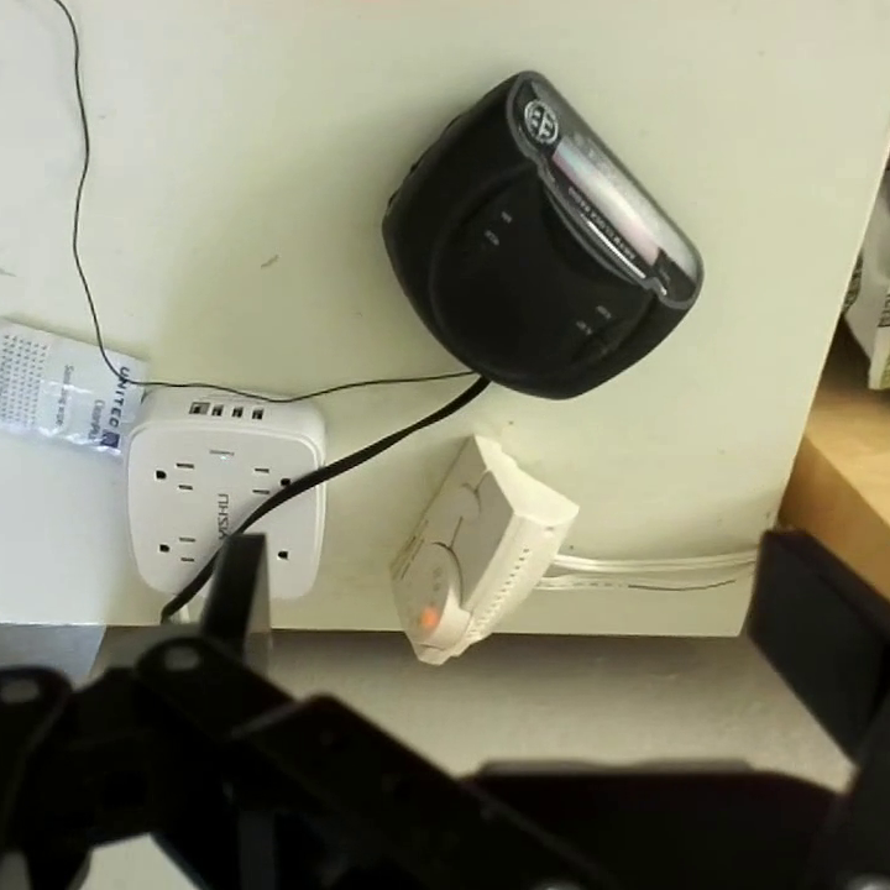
The black clock radio is approximately 13.4cm in width.
The depth of the white power strip is 45.6cm.
The camera's distance to the side table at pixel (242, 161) comes out to 41.3cm.
Seen from the camera, the small packet lies at a depth of 46.8cm.
